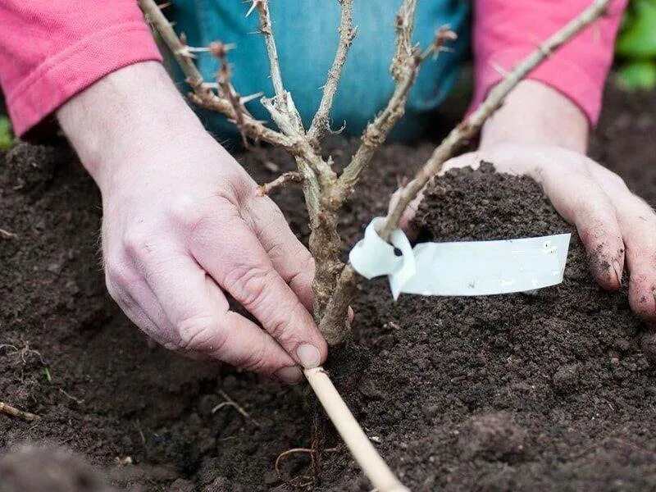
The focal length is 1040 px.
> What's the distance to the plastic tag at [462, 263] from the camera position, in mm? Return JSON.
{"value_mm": 533}
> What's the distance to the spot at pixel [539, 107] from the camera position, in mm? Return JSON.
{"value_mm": 705}
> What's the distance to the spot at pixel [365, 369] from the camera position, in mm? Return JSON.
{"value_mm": 547}
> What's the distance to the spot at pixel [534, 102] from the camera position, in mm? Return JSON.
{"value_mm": 707}
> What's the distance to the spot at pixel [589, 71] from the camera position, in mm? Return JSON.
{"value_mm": 731}
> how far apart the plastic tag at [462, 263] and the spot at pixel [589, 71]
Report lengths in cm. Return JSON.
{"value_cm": 26.4}
